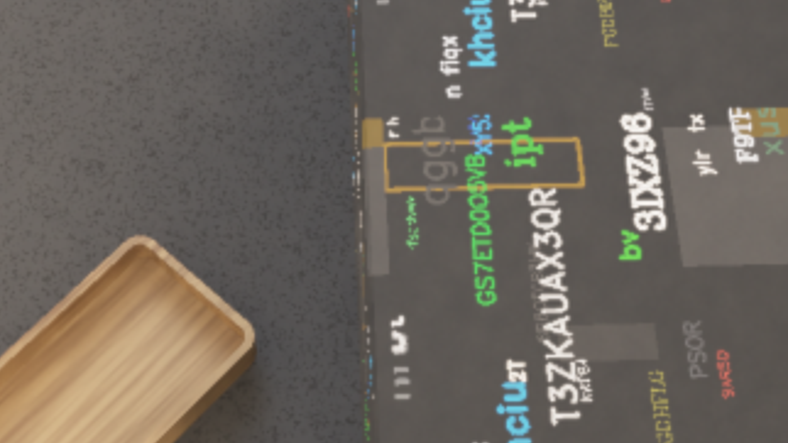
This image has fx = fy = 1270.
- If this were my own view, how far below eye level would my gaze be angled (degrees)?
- 63°
